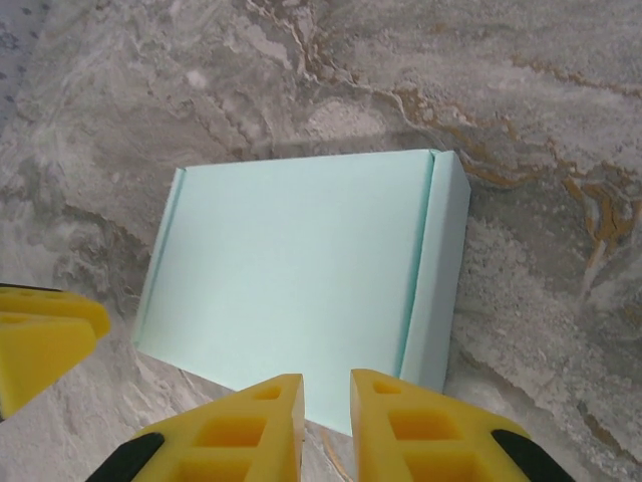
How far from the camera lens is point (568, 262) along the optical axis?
14.4 centimetres

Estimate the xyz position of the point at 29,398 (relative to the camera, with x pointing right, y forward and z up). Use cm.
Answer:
(-11.4, 15.1, -6.1)

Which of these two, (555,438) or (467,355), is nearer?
(555,438)

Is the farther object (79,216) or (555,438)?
(79,216)

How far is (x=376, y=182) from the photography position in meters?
0.149

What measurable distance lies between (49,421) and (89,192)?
197 mm

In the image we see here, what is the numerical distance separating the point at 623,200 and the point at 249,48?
0.253 metres

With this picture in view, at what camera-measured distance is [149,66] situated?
1.197 ft

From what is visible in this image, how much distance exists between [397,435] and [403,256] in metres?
0.072

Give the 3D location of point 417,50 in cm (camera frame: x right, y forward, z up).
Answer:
(5.0, 20.5, 10.0)

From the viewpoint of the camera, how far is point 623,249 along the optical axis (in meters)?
0.136

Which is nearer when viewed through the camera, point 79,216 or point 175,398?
point 175,398

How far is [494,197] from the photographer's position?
165mm

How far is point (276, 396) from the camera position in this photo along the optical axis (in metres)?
0.080

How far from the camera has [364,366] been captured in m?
0.133

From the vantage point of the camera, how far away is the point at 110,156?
14.23 inches

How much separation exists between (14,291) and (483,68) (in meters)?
0.256

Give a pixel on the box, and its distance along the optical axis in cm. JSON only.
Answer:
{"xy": [291, 271], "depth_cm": 15.9}
